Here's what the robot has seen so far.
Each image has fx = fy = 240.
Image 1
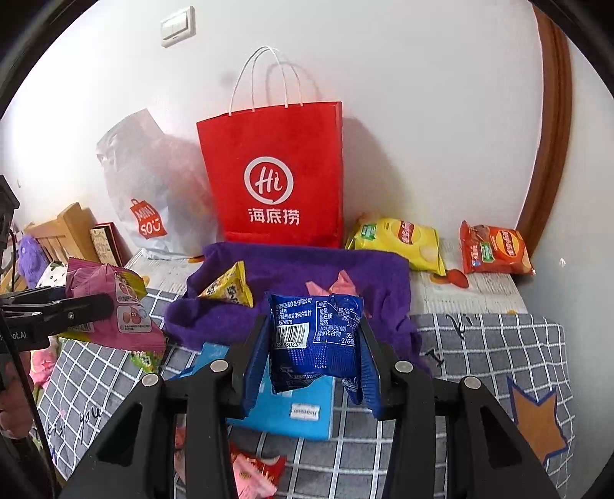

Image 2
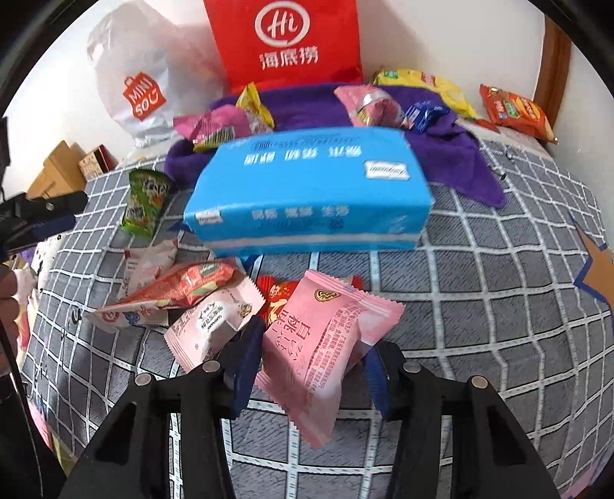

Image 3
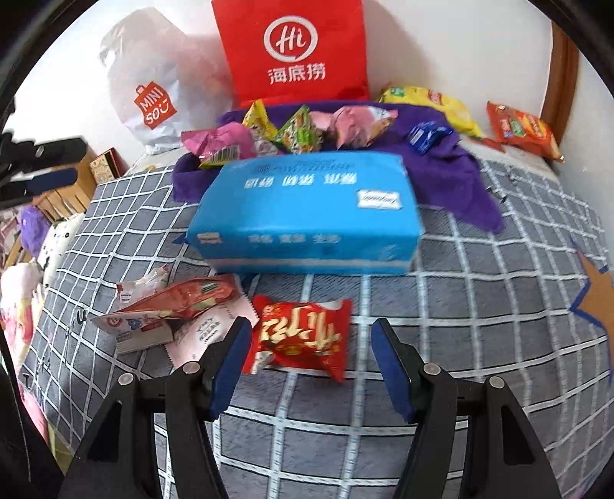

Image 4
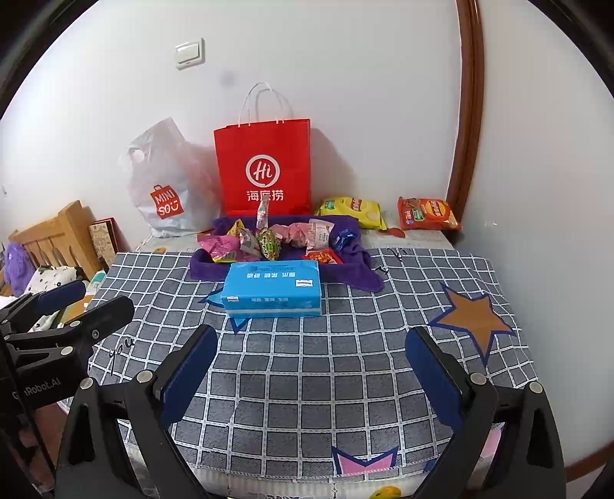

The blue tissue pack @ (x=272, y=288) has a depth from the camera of 354 millimetres.
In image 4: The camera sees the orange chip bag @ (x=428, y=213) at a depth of 619 millimetres.
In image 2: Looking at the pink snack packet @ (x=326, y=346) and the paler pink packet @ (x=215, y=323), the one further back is the paler pink packet.
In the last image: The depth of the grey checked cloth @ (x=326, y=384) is 279 millimetres.
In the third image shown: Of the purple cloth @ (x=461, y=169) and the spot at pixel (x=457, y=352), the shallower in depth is the spot at pixel (x=457, y=352).
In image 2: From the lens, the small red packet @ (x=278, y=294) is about 133 millimetres away.
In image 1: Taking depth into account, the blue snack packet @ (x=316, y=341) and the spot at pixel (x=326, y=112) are 289 millimetres apart.
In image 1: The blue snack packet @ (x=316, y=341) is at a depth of 95 millimetres.
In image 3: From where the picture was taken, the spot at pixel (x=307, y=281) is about 176 millimetres away.
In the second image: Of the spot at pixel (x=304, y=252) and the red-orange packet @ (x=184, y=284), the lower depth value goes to the red-orange packet @ (x=184, y=284).
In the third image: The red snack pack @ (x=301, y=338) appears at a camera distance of 129 millimetres.
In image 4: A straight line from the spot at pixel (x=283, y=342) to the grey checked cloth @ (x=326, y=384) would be 94 millimetres long.
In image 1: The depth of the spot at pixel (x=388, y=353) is 85 millimetres.
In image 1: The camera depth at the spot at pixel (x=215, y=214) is 451 millimetres.
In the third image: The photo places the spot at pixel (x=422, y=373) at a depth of 70 millimetres.
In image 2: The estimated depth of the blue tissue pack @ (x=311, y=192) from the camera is 127 millimetres.
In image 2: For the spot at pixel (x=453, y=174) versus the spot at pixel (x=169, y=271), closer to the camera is the spot at pixel (x=169, y=271).
